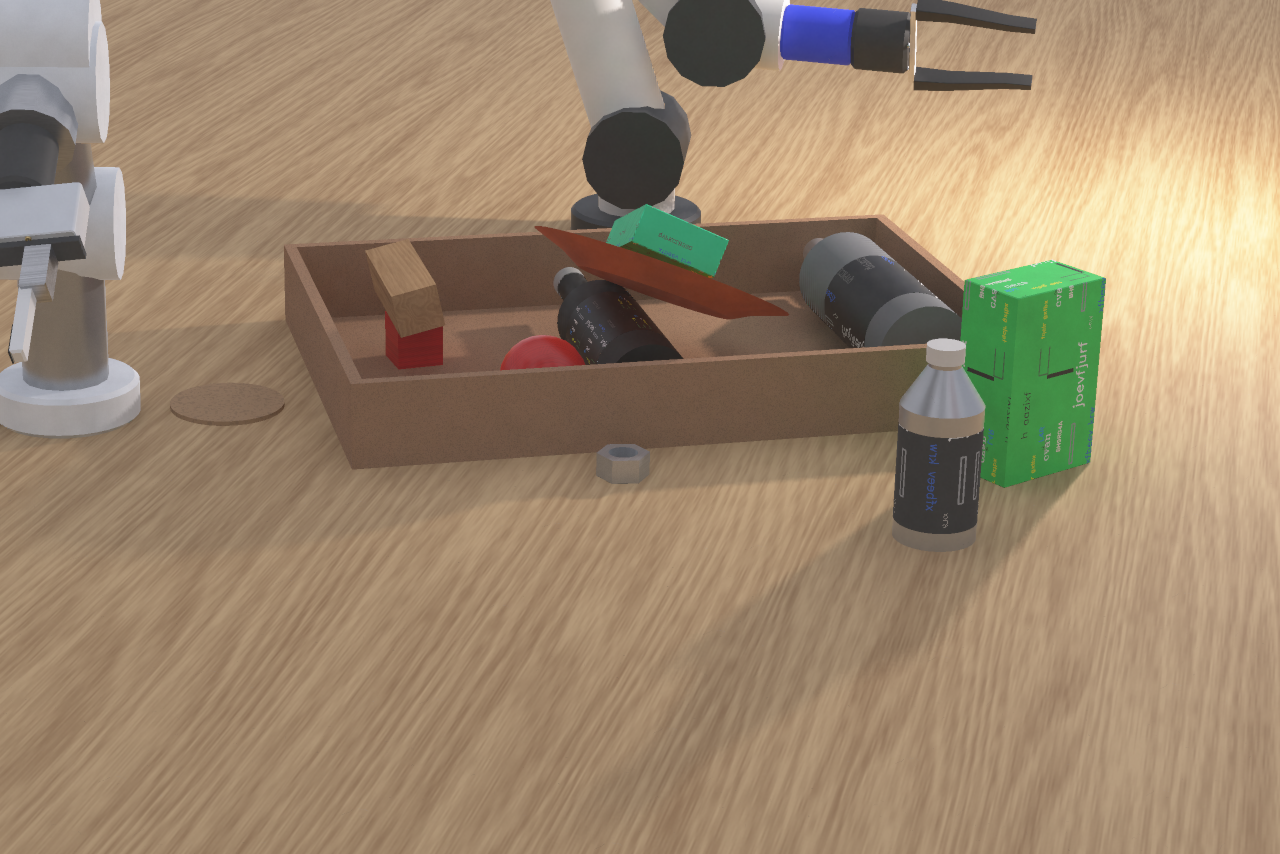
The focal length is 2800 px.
Tell me the distance from the viewpoint to the plate at x=659, y=278. [m] Answer in a sentence.
The plate at x=659, y=278 appears at a camera distance of 2.41 m.
the depth at pixel x=899, y=309 (m)? Answer in a sentence.
The distance from the camera to pixel x=899, y=309 is 2.47 m.
Estimate how far from the lens the nut at x=622, y=463 is. [m] Answer in a sentence.
The nut at x=622, y=463 is at a depth of 2.29 m.
Please give distance of pixel x=899, y=309 from the bottle at x=870, y=295. [m] Answer in a sentence.
Taking depth into account, pixel x=899, y=309 and the bottle at x=870, y=295 are 0.06 m apart.
Please tell me the depth of the bottle at x=870, y=295 as seen from the camera. [m] Answer in a sentence.
The image puts the bottle at x=870, y=295 at a depth of 2.53 m.
Which is farther from the spot the photo was taken from, pixel x=617, y=118 or the box at x=1034, y=366? Answer in a sentence.
Ranking pixel x=617, y=118 and the box at x=1034, y=366 by depth, the farther comes out as pixel x=617, y=118.
How far does pixel x=590, y=266 lie from the point of view of this shot (m)? Answer in a sentence.
Pixel x=590, y=266 lies at roughly 2.45 m from the camera.
